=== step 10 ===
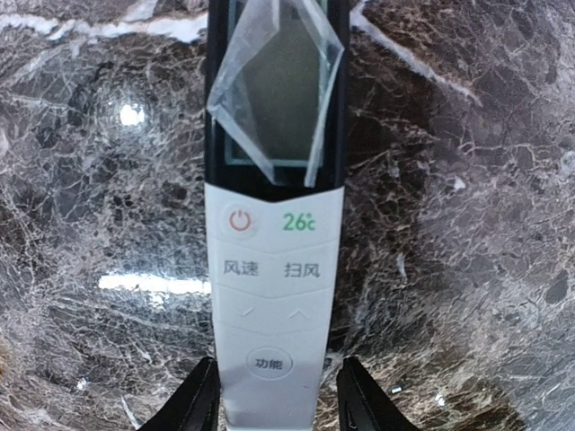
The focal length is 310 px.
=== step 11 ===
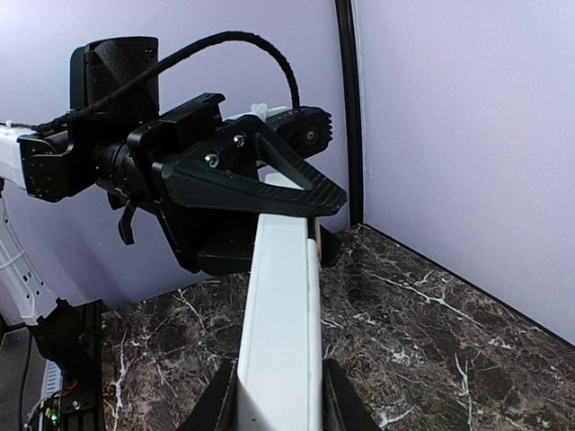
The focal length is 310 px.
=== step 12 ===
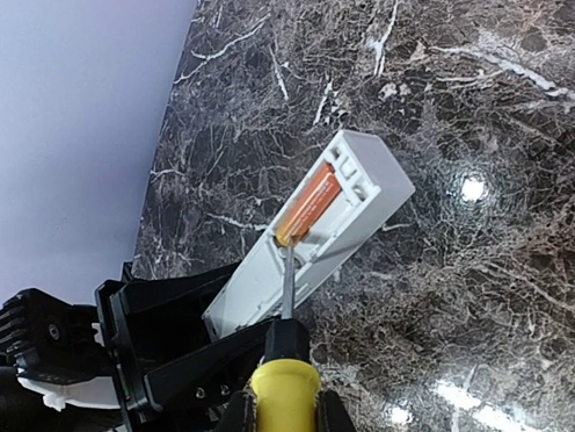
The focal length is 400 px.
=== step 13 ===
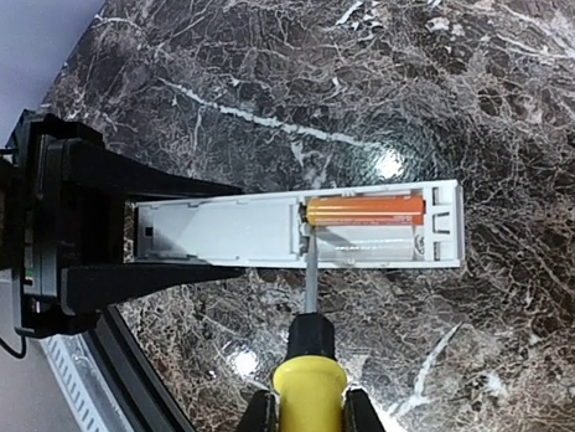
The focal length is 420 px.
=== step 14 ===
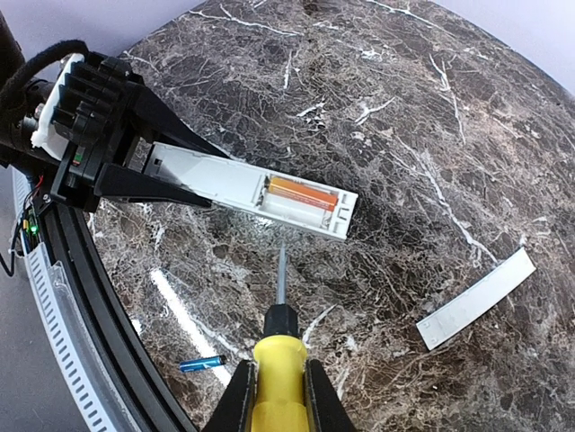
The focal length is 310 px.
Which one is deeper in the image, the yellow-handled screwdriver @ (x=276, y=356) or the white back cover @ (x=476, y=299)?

The white back cover.

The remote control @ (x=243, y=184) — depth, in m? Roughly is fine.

0.19 meters.

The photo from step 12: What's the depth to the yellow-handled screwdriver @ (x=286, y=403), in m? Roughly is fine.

0.09 meters.

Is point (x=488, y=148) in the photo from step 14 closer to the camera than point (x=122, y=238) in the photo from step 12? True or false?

True.

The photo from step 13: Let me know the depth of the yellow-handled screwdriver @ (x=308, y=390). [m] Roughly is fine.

0.09 meters.

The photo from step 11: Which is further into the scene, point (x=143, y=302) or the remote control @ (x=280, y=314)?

Point (x=143, y=302).

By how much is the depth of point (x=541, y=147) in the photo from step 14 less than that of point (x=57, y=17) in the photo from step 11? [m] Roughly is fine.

0.08 meters.

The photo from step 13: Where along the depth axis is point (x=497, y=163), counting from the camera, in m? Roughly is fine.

0.22 meters.

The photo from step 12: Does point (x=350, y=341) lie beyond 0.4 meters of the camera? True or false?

False.

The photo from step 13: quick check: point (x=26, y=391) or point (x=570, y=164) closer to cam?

Point (x=570, y=164).

